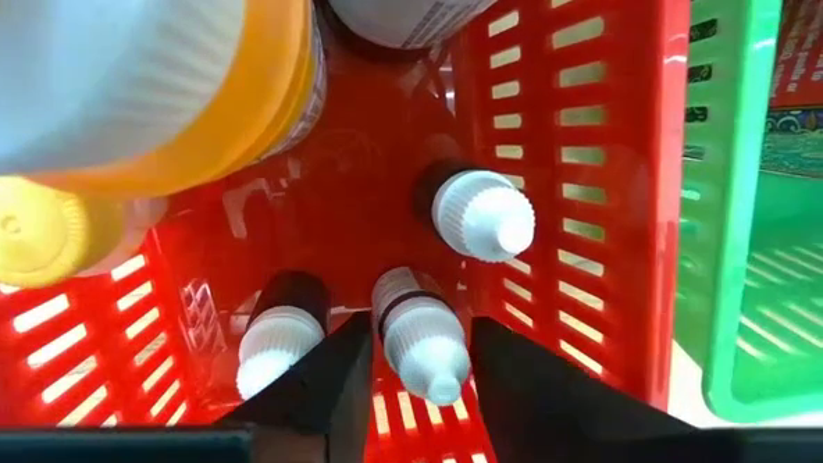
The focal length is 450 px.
claw tip to the white-capped bottle at 423,338 distance: 23 mm
pre-approach end effector alignment for the red basket at 601,209: 30 mm right and 35 mm up
